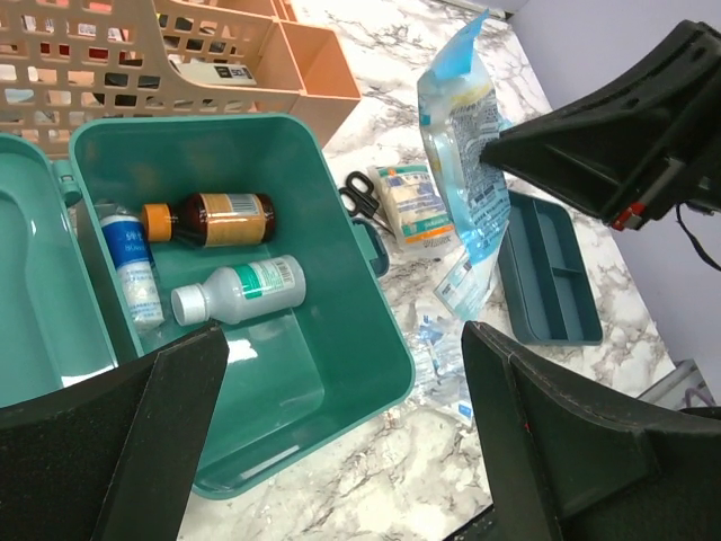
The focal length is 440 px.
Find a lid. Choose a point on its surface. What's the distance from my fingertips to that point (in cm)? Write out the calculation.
Where the fingertips would meet: pixel (343, 331), depth ≈ 14.9 cm
Lid: pixel (156, 214), depth ≈ 32.7 cm
Ahead = object depth - fingertip depth = 32.7 - 14.9 = 17.8 cm
Right of the fingertips ≈ -14.8 cm
Down from the fingertips ≈ -6.4 cm
Distance = √(ahead² + right² + down²) = √(17.8² + (-14.8)² + (-6.4)²) = 24.0 cm
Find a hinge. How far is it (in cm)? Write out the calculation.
Location: (61, 168)
Opposite edges: (59, 160), (75, 203)
Apparent size = √((75 - 59)² + (203 - 160)²) = 46 px
Actual size ≈ 2.2 cm
Distance = focal length · actual size / apparent size = 440 · 2.2 / 46 = 21.0 cm
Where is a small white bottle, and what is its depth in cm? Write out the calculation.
Location: (239, 293)
Opposite edges: (173, 305), (305, 281)
Apparent size = √((305 - 173)² + (305 - 281)²) = 134 px
Actual size ≈ 10.2 cm
Distance = focal length · actual size / apparent size = 440 · 10.2 / 134 = 33.5 cm
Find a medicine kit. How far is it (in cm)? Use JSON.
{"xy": [306, 374], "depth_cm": 38.5}
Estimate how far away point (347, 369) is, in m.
0.36
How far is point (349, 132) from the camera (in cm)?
52.1
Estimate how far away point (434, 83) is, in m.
0.23
